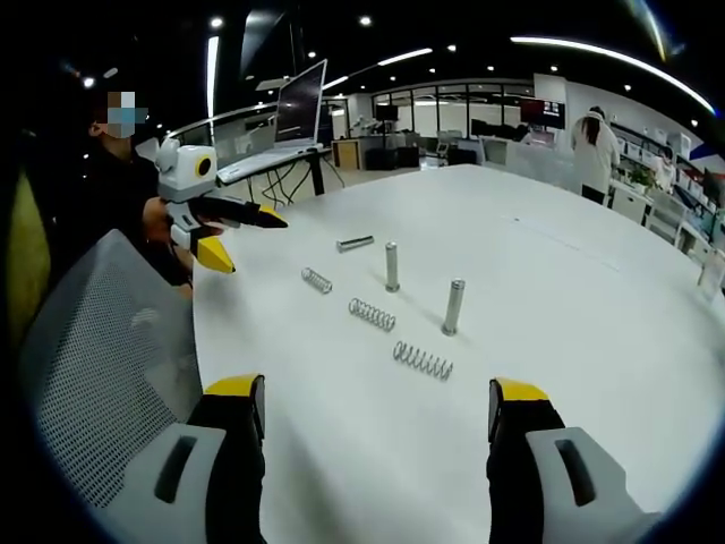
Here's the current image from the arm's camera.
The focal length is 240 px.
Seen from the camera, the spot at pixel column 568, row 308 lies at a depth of 0.22 m.
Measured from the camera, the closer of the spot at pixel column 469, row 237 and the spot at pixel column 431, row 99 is the spot at pixel column 469, row 237.
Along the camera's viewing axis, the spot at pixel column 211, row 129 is 4.00 m out.
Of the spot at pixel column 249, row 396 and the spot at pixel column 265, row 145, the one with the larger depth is the spot at pixel column 265, row 145.
